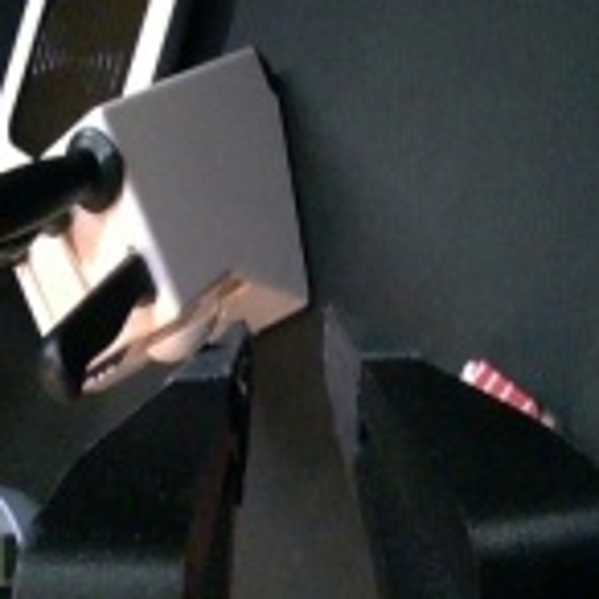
In camera coordinates, the spot at (375, 510) has a depth of 120 millimeters.
The range from the camera to the spot at (555, 322) is 261 millimeters.
The segment joining the spot at (264, 506) and the spot at (375, 510) has a length of 216 millimeters.
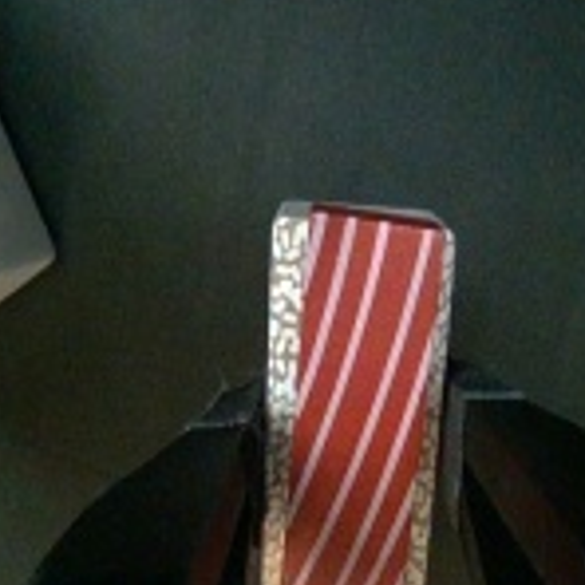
In camera coordinates, the spot at (179, 92) has a depth of 194 millimeters.
The range from the camera to the spot at (183, 84) is 193 millimeters.
The segment joining the spot at (290, 100) and the spot at (179, 92) has a length of 34 millimeters.
